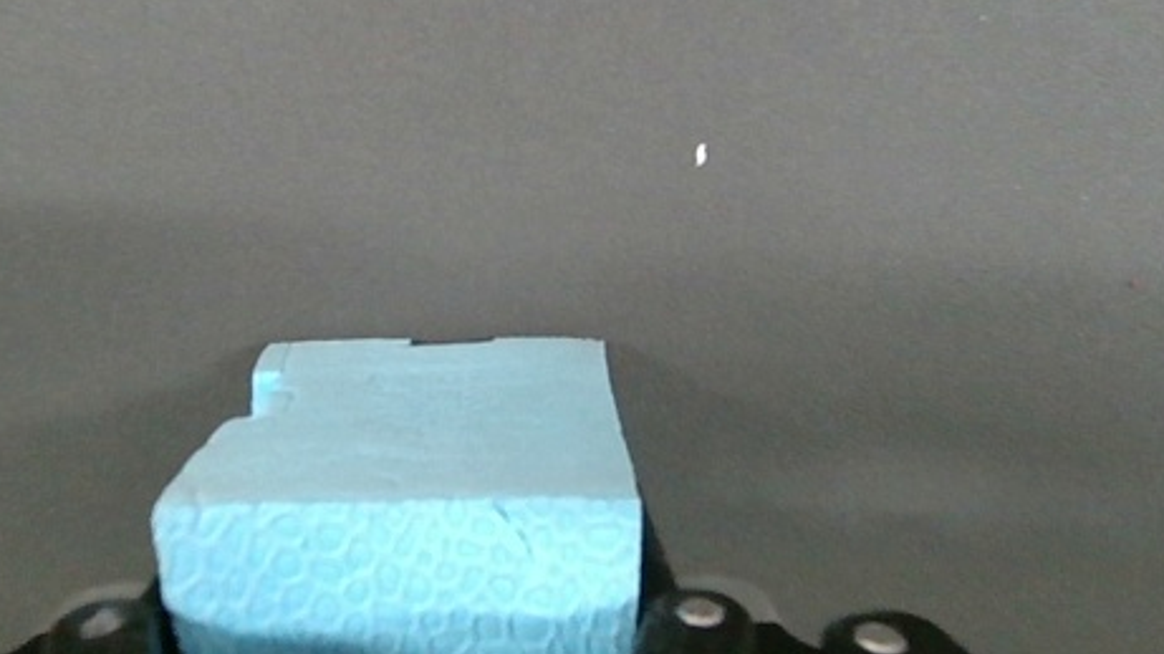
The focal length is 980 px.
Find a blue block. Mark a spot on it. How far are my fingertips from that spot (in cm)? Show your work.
Where the fingertips would meet: pixel (431, 570), depth ≈ 16.4 cm
Blue block: pixel (397, 549), depth ≈ 11.0 cm
Forward = object depth - fingertip depth = 11.0 - 16.4 = -5.4 cm
Right of the fingertips ≈ 0.0 cm
Down from the fingertips ≈ -2.3 cm
Distance = √(forward² + right² + down²) = √((-5.4)² + 0.0² + (-2.3)²) = 5.9 cm
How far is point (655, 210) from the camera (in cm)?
16.7
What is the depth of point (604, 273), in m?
0.170
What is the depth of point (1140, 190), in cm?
17.0
